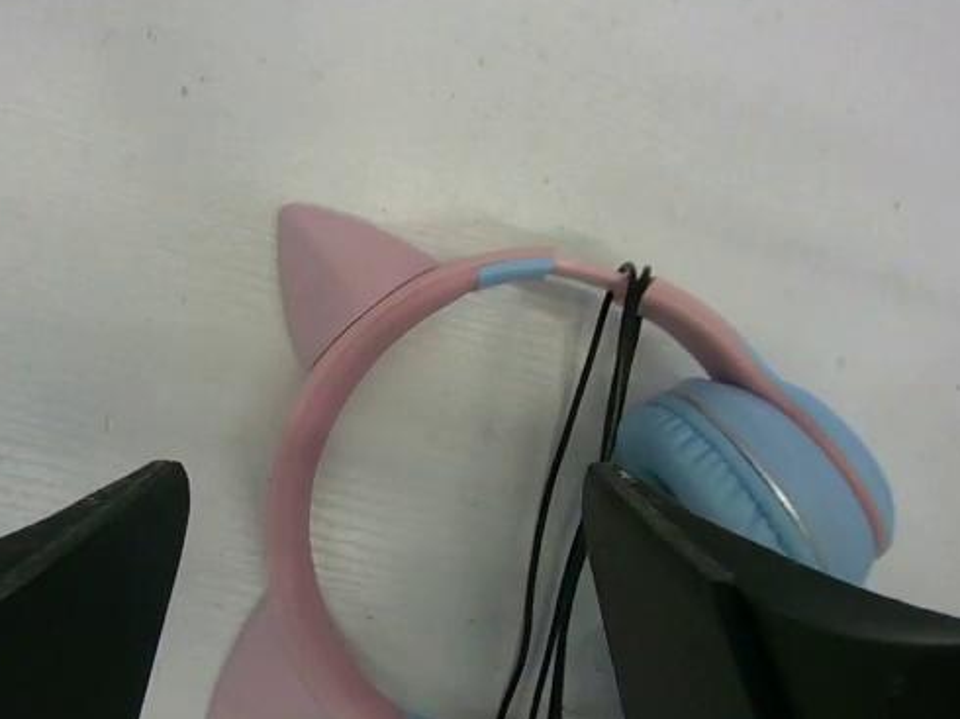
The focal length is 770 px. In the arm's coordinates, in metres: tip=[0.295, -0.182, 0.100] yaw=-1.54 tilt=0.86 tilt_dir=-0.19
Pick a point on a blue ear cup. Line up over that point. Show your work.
Blue ear cup: pixel (710, 443)
Spot straight below the gripper: (327, 435)
Gap right in the picture ≈ 0.099 m
Gap up in the picture ≈ -0.001 m
Picture right, in the arm's axes = (cos(yaw), sin(yaw)) = (cos(-1.54), sin(-1.54)) = (0.031, -1.000)
Picture up, in the arm's axes = (-sin(yaw), cos(yaw)) = (1.000, 0.031)
Move = gap right · picture right + gap up · picture up = 0.099 · (0.031, -1.000) + (-0.001) · (1.000, 0.031) = (0.002, -0.099) m
New position = tip + move = (0.295, -0.182) + (0.002, -0.099) = (0.297, -0.281) m
Length of the move = √(0.002² + (-0.099)²) = 0.099 m
Lined up to begin with (within 0.02 m)? 0.099 ≥ 0.02, so no
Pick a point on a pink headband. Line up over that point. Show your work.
Pink headband: pixel (357, 287)
Spot straight below the gripper: (327, 435)
Gap right in the picture ≈ 0.011 m
Gap up in the picture ≈ 0.045 m
Picture right, in the arm's axes = (cos(yaw), sin(yaw)) = (cos(-1.54), sin(-1.54)) = (0.031, -1.000)
Picture up, in the arm's axes = (-sin(yaw), cos(yaw)) = (1.000, 0.031)
Move = gap right · picture right + gap up · picture up = 0.011 · (0.031, -1.000) + 0.045 · (1.000, 0.031) = (0.045, -0.010) m
New position = tip + move = (0.295, -0.182) + (0.045, -0.010) = (0.340, -0.192) m
Length of the move = √(0.045² + (-0.010)²) = 0.046 m
Lined up to begin with (within 0.02 m)? 0.046 ≥ 0.02, so no
